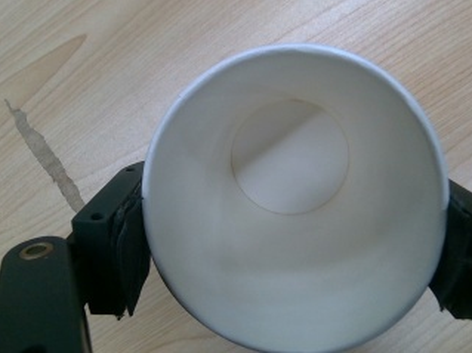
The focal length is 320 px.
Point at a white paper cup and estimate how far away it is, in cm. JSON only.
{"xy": [296, 180], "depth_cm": 13.7}
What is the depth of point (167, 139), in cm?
8.2
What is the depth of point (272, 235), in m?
0.121
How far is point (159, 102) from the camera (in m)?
0.158
